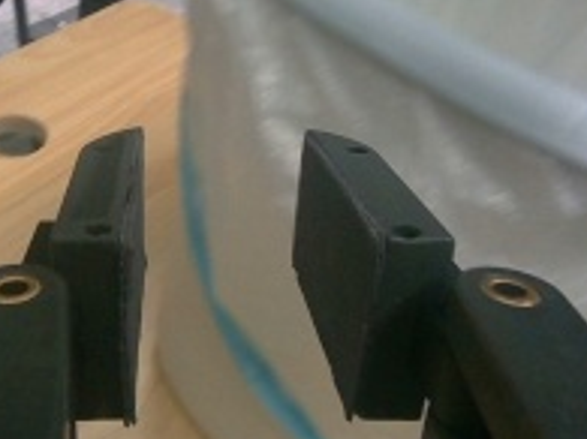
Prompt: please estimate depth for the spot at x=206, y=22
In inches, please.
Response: 7.8 in, roughly.

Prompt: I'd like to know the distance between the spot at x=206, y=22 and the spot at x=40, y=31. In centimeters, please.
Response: My estimate is 149.8 cm.

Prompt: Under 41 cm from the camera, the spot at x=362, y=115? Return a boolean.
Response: true

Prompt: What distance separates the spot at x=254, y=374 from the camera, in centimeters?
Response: I'd say 25.8 cm.

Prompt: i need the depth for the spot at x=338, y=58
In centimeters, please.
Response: 17.1 cm, roughly.

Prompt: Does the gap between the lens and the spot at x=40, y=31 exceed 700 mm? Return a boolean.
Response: true

